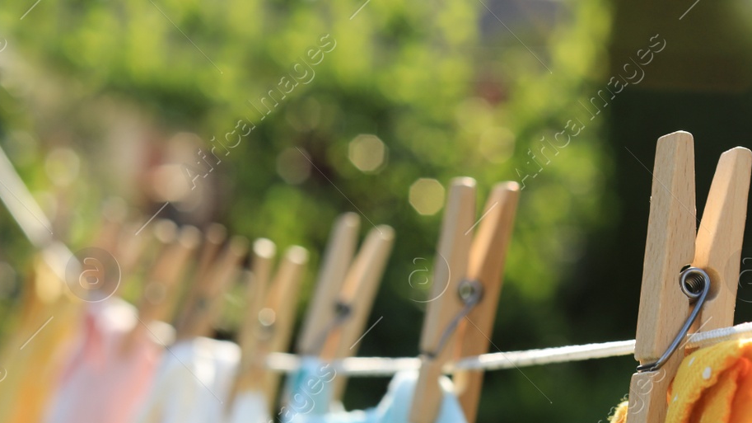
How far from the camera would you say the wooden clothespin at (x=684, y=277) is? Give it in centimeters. Somewhere near 37 cm.
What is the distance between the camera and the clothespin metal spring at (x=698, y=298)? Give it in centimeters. 37 cm from the camera.
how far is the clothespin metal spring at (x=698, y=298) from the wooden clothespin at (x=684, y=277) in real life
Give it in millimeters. Close to 6 mm.
